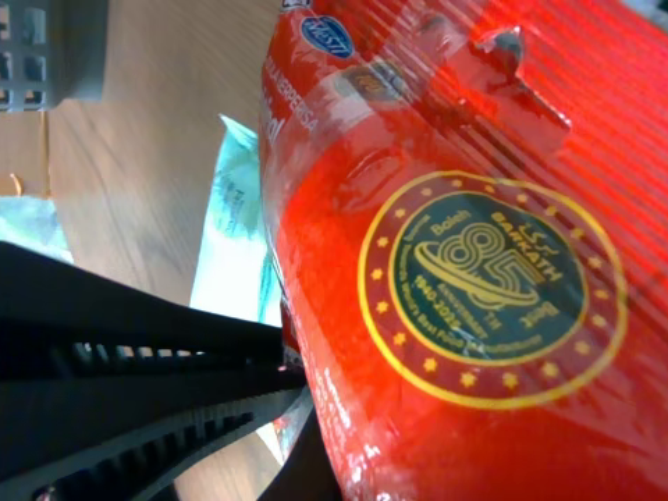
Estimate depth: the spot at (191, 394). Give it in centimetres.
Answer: Approx. 10 cm
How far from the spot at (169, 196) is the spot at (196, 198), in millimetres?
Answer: Approx. 50 mm
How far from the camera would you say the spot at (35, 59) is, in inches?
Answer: Approx. 15 in
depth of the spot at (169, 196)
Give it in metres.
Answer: Approx. 0.31 m
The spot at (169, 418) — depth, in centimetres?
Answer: Approx. 9 cm
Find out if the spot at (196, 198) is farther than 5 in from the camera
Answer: Yes
